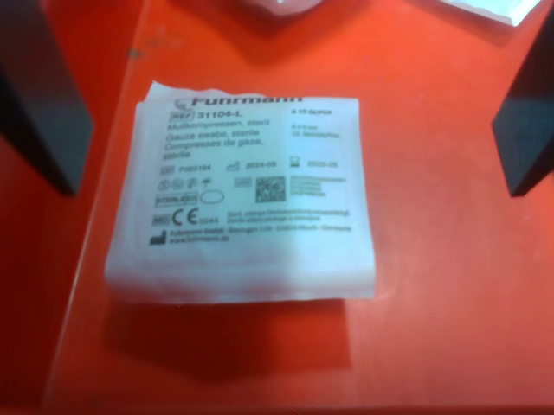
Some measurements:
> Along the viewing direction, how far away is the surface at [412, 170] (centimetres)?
18.5 centimetres
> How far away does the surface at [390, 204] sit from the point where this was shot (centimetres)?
17.7 centimetres
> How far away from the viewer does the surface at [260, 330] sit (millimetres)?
152 millimetres
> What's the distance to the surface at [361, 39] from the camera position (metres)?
0.228 metres
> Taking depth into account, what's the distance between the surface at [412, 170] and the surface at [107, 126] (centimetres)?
11.2 centimetres
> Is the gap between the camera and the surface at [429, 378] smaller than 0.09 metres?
No
